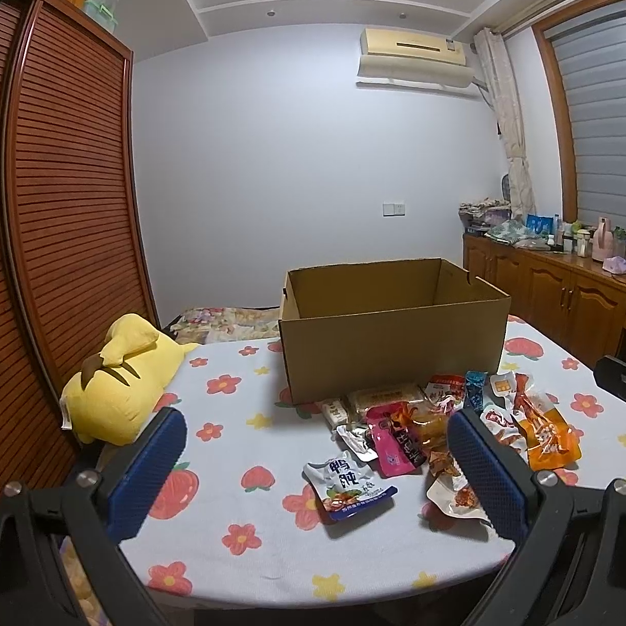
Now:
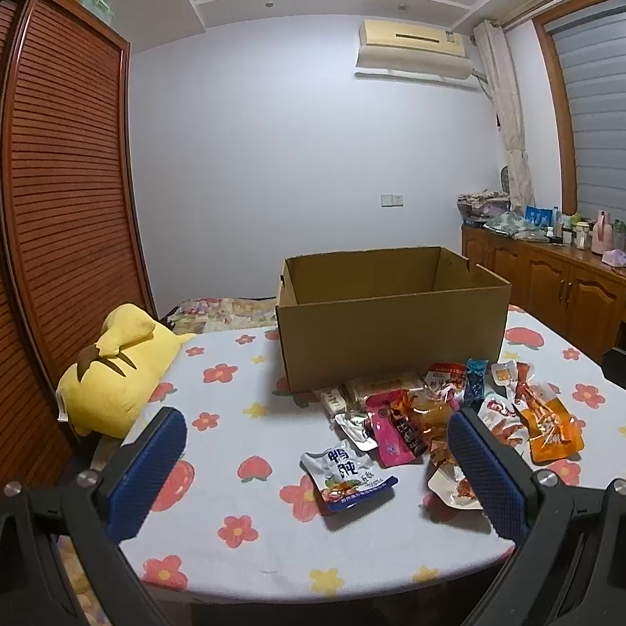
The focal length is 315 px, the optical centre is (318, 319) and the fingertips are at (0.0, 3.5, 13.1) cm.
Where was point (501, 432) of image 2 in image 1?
[499, 443]
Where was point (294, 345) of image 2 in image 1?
[296, 357]
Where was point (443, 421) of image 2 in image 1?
[443, 432]
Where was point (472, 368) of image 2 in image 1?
[471, 379]
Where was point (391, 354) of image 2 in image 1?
[391, 367]
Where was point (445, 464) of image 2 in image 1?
[443, 474]
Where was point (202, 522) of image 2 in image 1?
[206, 530]
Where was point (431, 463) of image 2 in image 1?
[430, 473]
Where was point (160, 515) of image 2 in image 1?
[166, 523]
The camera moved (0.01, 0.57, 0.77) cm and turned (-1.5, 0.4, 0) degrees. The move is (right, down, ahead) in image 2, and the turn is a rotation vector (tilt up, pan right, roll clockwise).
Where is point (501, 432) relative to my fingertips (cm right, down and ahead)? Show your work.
Same point in image 1: (499, 443)
Lens distortion: too large to triangulate
Depth: about 26.8 cm
Right of the camera: about 18.8 cm
Down from the camera: about 11.6 cm
Offset = (right, down, depth) - fingertips = (18.8, 11.6, 26.8) - (0.0, 3.5, 13.1) = (18.8, 8.1, 13.7) cm
If I closed now, would that point be between the fingertips? no
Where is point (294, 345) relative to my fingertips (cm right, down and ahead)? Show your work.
Same point in image 1: (296, 357)
Lens distortion: small
With the camera's turn undone = (296, 357) rotated by (1.5, -0.4, 0) degrees = (294, 349)
Shift in y = 349 - 345 = 4 px, too small to triangulate
Depth: about 36.7 cm
Right of the camera = (x - centre x) * depth / focal length = (294 - 318) * 36.7 / 315 = -2.8 cm
Down from the camera = (y - centre y) * depth / focal length = (345 - 319) * 36.7 / 315 = 3.0 cm
Offset = (right, down, depth) - fingertips = (-2.8, 3.0, 36.7) - (0.0, 3.5, 13.1) = (-2.8, -0.5, 23.6) cm
If I closed now, would that point be between the fingertips? no
